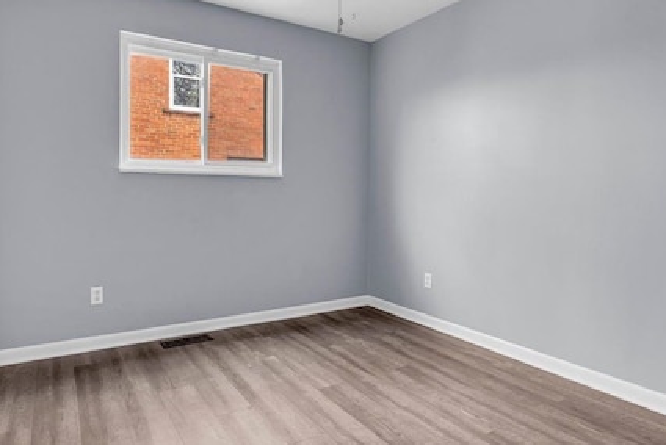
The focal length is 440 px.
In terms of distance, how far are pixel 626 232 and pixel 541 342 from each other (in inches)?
36.3

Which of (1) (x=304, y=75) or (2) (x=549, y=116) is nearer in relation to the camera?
(2) (x=549, y=116)

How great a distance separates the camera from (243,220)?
385 cm

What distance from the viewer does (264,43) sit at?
3.86m

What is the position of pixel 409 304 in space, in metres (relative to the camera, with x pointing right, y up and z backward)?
(0.72, -0.74, -4.04)

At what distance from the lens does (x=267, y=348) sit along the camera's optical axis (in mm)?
3315

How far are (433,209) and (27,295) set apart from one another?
3007 mm

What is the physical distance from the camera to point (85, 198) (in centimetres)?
322

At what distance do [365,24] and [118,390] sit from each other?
11.2ft

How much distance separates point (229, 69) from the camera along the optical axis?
12.6ft

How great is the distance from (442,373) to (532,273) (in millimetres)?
898

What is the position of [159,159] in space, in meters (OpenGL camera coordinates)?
(-1.36, 0.51, -3.54)

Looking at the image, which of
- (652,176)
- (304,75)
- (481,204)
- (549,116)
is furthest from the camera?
(304,75)

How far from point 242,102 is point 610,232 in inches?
120

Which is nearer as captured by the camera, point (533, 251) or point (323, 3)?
point (533, 251)

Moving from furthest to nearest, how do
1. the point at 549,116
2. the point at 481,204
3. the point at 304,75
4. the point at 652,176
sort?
the point at 304,75, the point at 481,204, the point at 549,116, the point at 652,176

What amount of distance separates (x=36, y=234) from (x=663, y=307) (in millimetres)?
3835

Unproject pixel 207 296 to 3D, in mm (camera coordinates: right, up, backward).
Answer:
(-1009, -595, -3714)

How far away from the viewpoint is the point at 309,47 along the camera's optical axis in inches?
161

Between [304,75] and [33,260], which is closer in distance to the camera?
[33,260]

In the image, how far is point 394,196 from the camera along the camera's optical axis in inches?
164

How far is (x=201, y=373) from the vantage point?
113 inches

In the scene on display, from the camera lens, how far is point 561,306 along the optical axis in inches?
108
